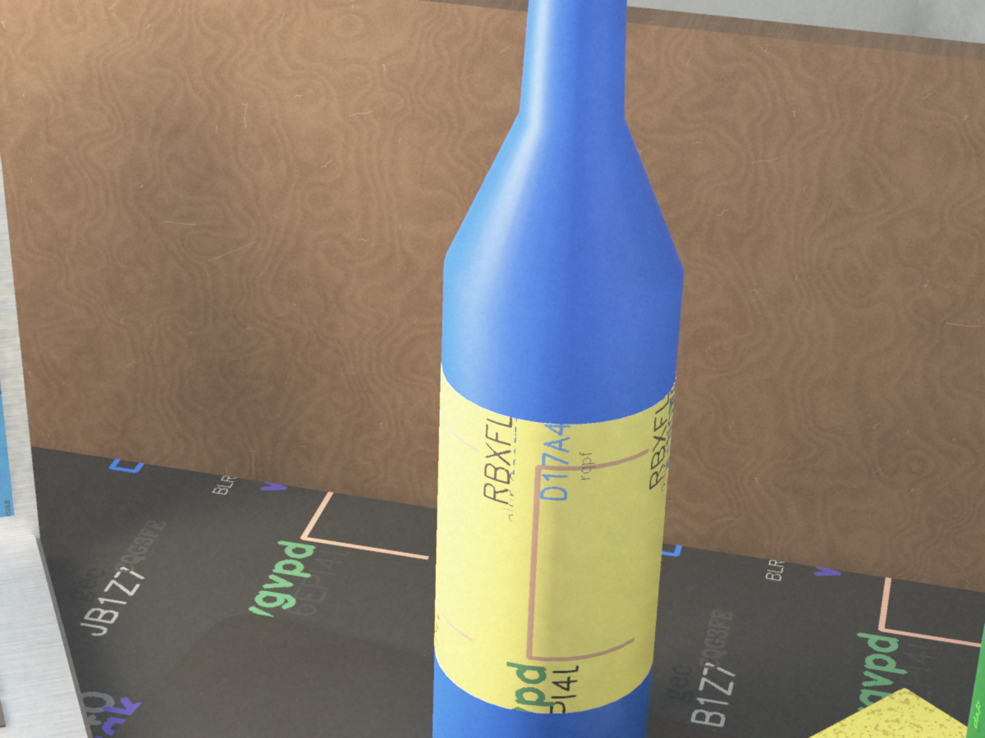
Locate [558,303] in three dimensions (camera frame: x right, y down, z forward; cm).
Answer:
(2.0, -2.0, 64.3)

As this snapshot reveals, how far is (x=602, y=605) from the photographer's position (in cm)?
69.6

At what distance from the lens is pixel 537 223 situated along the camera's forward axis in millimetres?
643

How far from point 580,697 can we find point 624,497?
0.08 metres

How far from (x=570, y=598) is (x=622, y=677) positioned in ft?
0.14

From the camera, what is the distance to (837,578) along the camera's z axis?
868 millimetres

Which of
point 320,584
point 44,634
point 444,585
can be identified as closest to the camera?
point 444,585

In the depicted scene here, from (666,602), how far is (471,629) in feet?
0.53

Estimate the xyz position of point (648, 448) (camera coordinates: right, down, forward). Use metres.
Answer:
(0.050, 0.025, 0.679)

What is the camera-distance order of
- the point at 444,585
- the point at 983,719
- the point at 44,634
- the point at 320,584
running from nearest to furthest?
1. the point at 983,719
2. the point at 444,585
3. the point at 44,634
4. the point at 320,584

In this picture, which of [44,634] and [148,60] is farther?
[148,60]

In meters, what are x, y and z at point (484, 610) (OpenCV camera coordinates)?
(-0.003, 0.079, 0.700)

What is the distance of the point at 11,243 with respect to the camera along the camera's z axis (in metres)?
0.93

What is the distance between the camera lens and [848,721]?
28.76 inches

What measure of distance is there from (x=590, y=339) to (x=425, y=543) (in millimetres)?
254

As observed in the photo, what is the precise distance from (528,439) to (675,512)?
26.2 cm

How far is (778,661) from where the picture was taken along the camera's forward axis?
0.81m

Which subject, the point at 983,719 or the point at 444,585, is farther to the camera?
the point at 444,585

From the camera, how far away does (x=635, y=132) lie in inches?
33.10

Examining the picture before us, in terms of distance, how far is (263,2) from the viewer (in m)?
0.85

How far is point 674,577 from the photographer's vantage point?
86.4 centimetres

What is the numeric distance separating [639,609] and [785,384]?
19.5 cm
